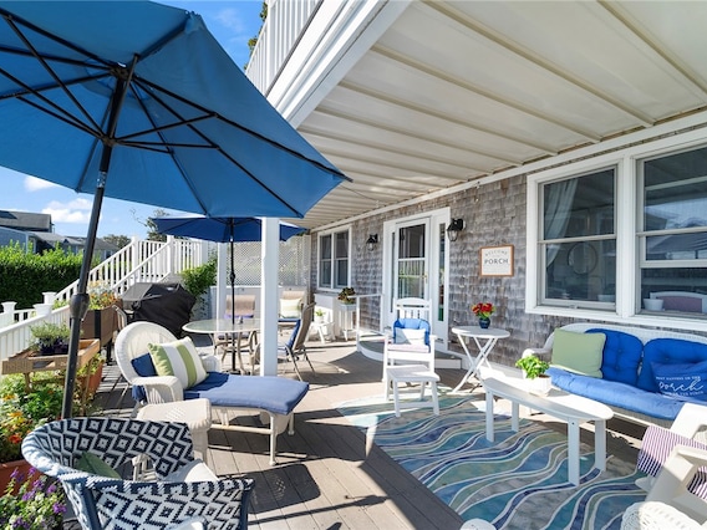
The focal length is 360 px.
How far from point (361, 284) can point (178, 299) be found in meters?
3.88

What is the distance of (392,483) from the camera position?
2.42 meters

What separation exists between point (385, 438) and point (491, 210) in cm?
349

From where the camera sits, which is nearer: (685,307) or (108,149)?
(108,149)

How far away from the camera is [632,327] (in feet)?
11.9

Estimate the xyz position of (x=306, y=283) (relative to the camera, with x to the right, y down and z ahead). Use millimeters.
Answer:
(-1500, 580, 11611)

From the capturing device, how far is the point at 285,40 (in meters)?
3.29

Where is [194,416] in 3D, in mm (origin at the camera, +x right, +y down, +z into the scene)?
(-1031, 982, 2342)

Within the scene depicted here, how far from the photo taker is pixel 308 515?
2063mm

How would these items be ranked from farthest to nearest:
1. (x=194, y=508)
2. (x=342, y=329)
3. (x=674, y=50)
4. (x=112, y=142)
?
1. (x=342, y=329)
2. (x=674, y=50)
3. (x=112, y=142)
4. (x=194, y=508)

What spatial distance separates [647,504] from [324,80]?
283 cm

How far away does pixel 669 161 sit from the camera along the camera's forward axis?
3.49 m

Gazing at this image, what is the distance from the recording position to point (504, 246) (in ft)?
16.1

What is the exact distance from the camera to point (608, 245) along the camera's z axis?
3935mm

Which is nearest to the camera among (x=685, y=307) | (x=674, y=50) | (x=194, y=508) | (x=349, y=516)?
(x=194, y=508)

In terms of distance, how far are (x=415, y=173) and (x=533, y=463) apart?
3766 mm

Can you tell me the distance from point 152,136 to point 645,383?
437 centimetres

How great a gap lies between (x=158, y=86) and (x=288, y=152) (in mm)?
672

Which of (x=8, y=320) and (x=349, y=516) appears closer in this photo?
(x=349, y=516)

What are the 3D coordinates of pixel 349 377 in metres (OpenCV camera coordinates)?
(-0.06, 1.51, 4.86)

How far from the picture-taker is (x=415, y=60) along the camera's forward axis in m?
2.45

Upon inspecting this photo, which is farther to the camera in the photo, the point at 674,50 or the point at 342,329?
the point at 342,329

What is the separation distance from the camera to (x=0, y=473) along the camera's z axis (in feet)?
6.38
